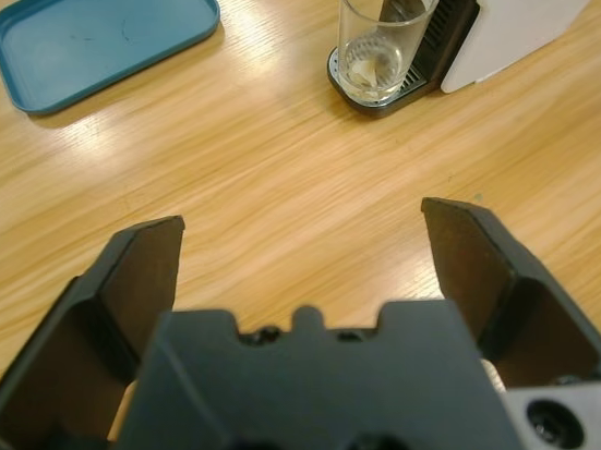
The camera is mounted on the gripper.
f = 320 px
Operator: Depth order question: does pixel column 351, row 169 come after the coffee at column 371, row 65 going away from the camera? Format: JSON
Robot: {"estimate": true}
Operator: As seen in the photo, which lies farther from the camera: pixel column 457, row 272 or pixel column 64, row 330? Format: JSON
Robot: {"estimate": "pixel column 457, row 272"}
Operator: Guess how far pixel column 343, row 73 is from the lens. In millimeters, please. Roughly is fine. Format: JSON
Robot: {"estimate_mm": 306}
Operator: How far is the coffee at column 371, row 65 located from pixel column 457, row 272? In millimeters, please. Roughly is fine. Format: JSON
Robot: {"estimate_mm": 231}
Operator: Taking depth into account, what's the distance between pixel column 335, row 248 and pixel column 343, row 73? In millimeters, please. Roughly is fine. Format: JSON
Robot: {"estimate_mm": 162}
